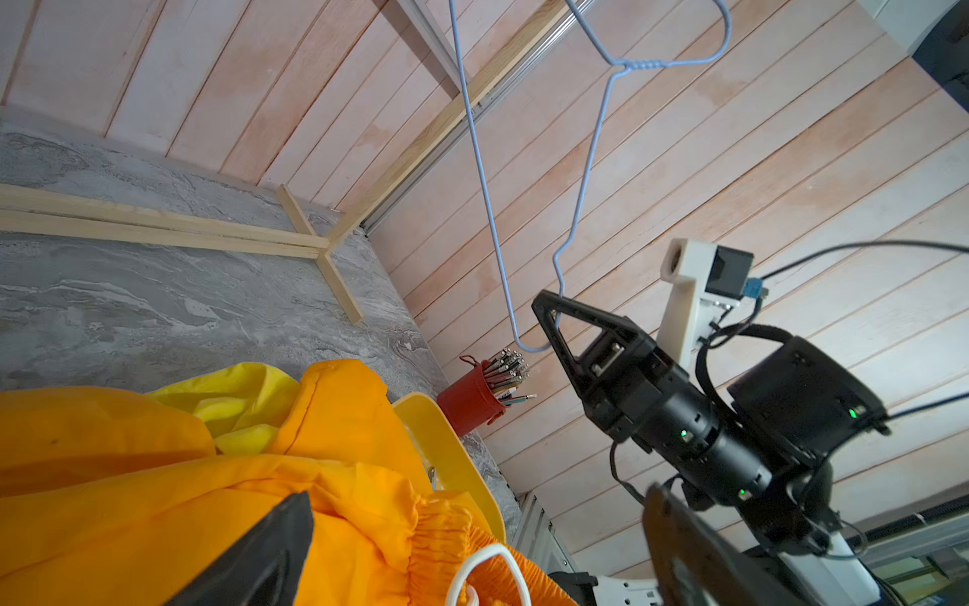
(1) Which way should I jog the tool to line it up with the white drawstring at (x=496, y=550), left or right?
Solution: right
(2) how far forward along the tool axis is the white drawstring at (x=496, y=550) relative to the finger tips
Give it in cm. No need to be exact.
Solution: about 5 centimeters
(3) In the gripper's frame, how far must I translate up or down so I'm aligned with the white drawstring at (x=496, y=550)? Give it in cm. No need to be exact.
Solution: down by 12 centimeters
